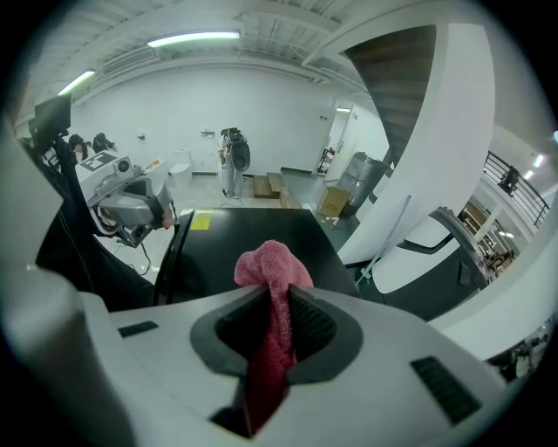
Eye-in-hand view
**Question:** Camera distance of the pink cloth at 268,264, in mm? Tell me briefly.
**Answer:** The pink cloth at 268,264 lies at roughly 98 mm from the camera.

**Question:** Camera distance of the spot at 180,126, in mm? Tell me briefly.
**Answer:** The spot at 180,126 lies at roughly 2129 mm from the camera.

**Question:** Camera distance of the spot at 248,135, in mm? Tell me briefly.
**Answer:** The spot at 248,135 lies at roughly 2679 mm from the camera.

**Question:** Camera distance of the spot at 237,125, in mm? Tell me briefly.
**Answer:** The spot at 237,125 lies at roughly 2474 mm from the camera.

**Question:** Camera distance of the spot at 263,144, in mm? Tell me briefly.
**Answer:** The spot at 263,144 lies at roughly 2891 mm from the camera.

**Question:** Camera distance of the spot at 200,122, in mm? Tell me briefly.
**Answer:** The spot at 200,122 lies at roughly 2232 mm from the camera.

